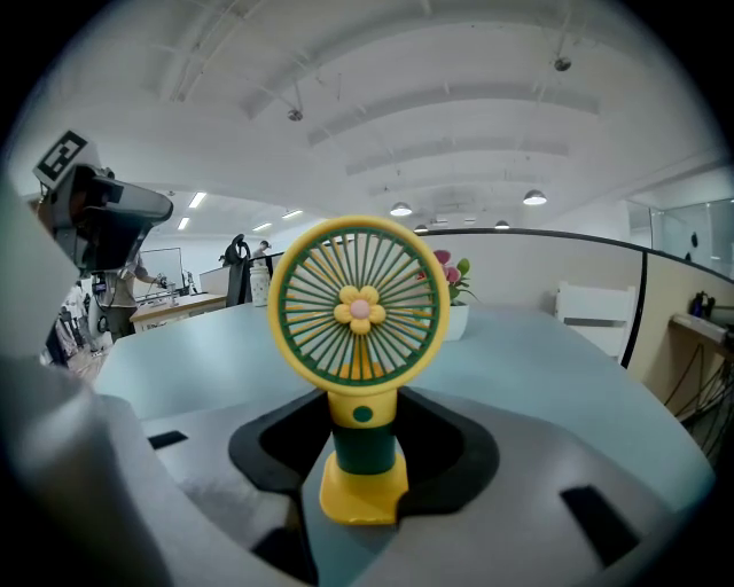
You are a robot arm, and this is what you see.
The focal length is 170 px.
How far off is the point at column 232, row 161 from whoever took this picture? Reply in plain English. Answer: The camera depth at the point at column 232, row 161 is 1.8 metres.
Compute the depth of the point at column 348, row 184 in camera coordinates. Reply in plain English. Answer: The range from the camera to the point at column 348, row 184 is 4.2 metres.
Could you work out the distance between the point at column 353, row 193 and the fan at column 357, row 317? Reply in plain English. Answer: Taking depth into account, the point at column 353, row 193 and the fan at column 357, row 317 are 5.4 metres apart.
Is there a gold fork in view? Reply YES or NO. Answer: NO
